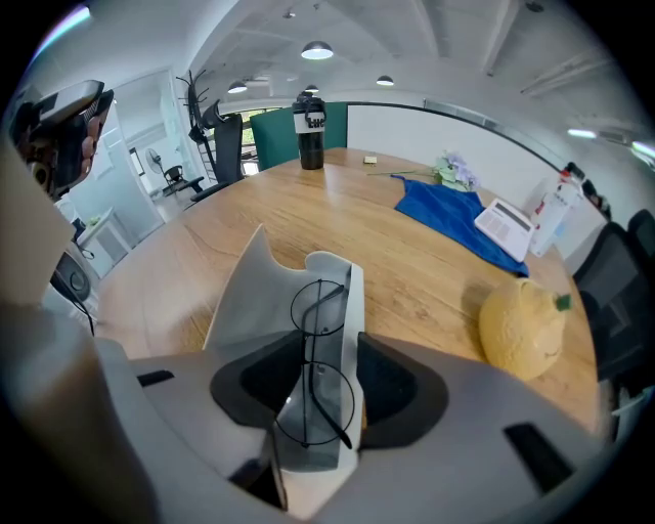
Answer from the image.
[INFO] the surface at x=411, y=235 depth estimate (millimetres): 212
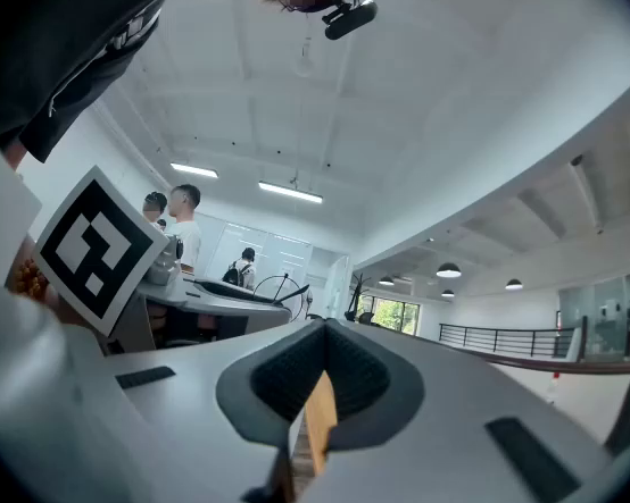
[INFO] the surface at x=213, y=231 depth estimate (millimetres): 3780
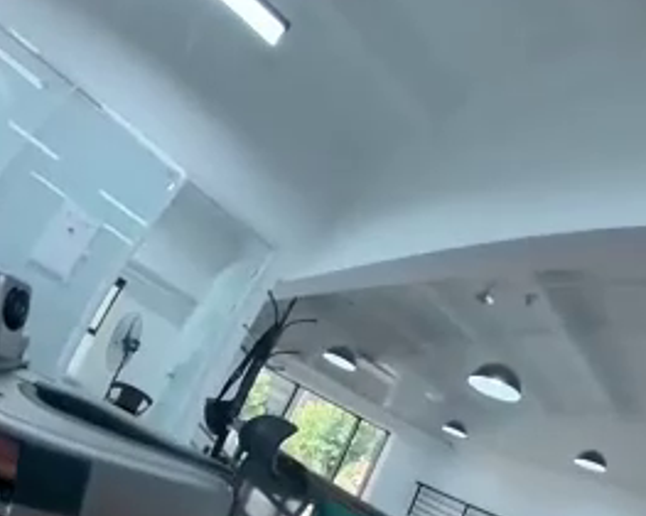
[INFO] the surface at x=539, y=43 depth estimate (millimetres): 2018
